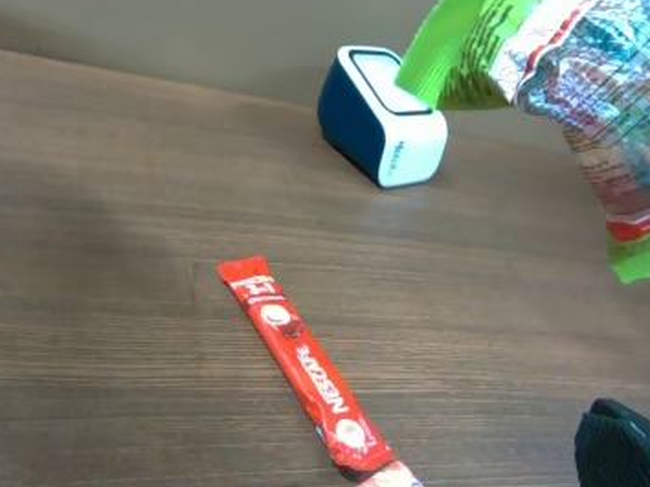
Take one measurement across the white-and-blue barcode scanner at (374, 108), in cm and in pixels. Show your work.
Actual size ≈ 13.4 cm
Edges: (330, 70), (438, 165)
Size in the image = √((438 - 330)² + (165 - 70)²) = 144 px
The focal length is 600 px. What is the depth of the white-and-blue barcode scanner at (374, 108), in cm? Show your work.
Depth = focal length × actual size / size in the image = 600 × 13.4 / 144 = 55.8 cm
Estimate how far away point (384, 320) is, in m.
0.39
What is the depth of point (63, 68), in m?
0.56
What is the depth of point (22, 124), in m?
0.46
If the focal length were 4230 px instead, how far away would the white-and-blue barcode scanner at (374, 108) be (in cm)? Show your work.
Depth = focal length × actual size / size in the image = 4230 × 13.4 / 144 = 393.6 cm
